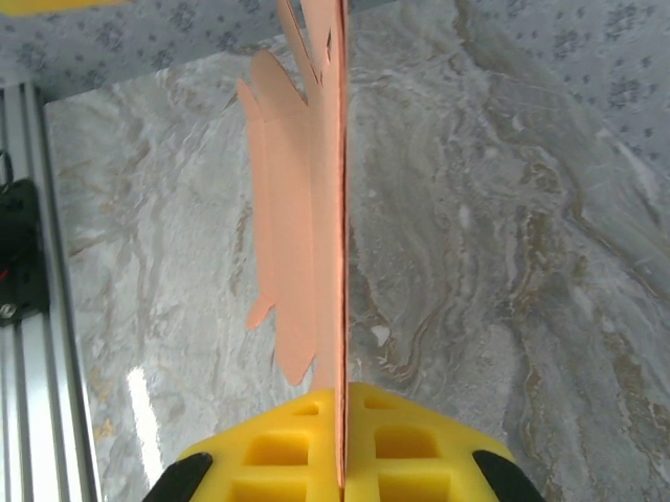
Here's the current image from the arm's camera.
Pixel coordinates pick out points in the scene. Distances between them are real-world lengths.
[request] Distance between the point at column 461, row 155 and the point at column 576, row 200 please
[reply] about 0.150 metres
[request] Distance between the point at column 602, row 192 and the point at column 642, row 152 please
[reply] about 0.098 metres
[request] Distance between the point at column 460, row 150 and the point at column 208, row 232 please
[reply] about 0.339 metres
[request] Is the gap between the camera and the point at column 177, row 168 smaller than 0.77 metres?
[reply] yep
